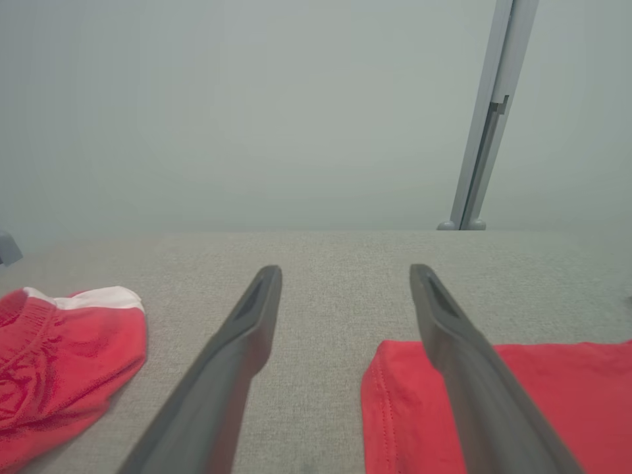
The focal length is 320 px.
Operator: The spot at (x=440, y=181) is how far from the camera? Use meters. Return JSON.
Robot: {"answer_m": 0.66}
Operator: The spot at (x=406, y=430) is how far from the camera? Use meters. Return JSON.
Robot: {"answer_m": 0.17}
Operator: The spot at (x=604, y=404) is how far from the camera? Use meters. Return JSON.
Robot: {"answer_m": 0.18}
